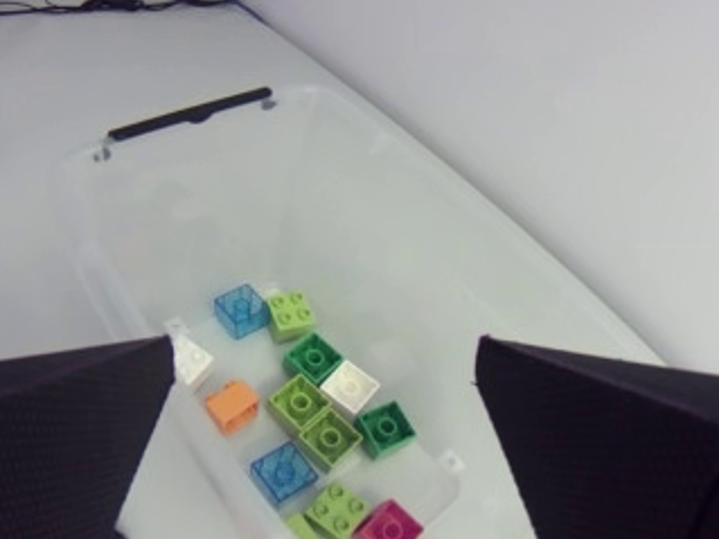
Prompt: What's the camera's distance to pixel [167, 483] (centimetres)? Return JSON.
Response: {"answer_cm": 30.3}

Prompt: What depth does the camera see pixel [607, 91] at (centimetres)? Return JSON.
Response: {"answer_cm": 43.3}

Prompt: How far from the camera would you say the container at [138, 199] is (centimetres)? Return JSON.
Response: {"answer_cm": 27.7}

